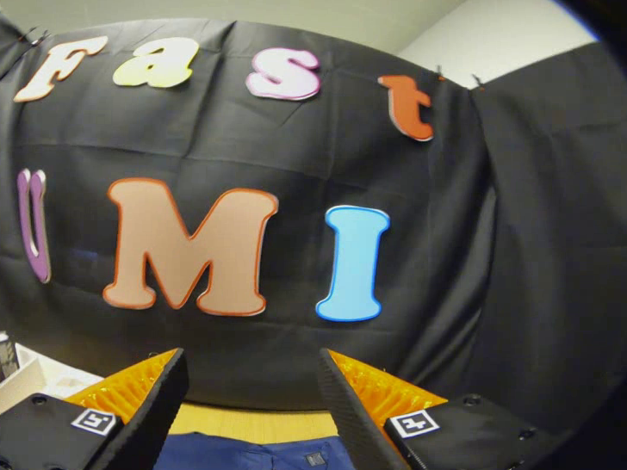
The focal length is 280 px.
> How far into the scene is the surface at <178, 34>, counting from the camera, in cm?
It's roughly 51.6 centimetres from the lens.
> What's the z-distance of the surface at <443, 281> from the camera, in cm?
About 70.9 centimetres.
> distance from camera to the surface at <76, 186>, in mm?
I'd say 431 millimetres.
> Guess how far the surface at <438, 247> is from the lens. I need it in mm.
It's about 711 millimetres away.
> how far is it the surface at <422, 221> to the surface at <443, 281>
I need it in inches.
Close to 7.9 inches.
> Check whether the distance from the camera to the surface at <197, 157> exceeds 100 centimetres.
No.
